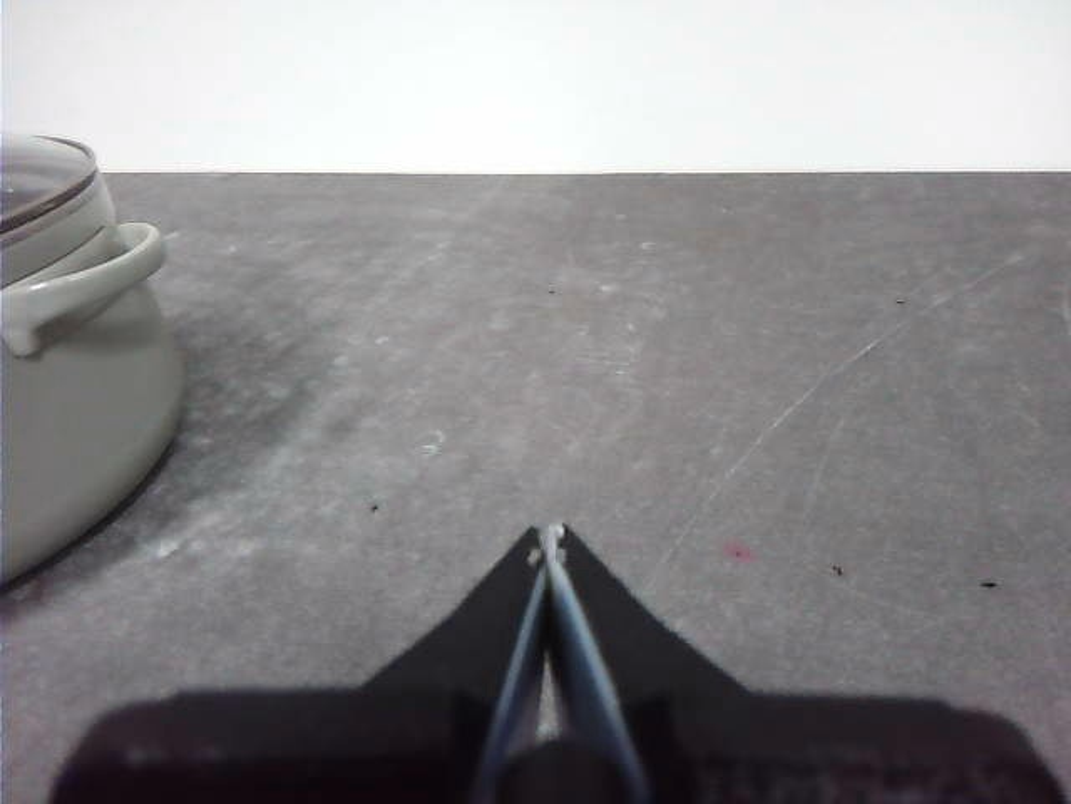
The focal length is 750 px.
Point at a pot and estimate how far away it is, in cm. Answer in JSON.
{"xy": [69, 384], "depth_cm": 28.8}
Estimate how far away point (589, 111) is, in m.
0.736
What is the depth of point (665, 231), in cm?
60.4
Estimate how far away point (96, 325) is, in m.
0.295
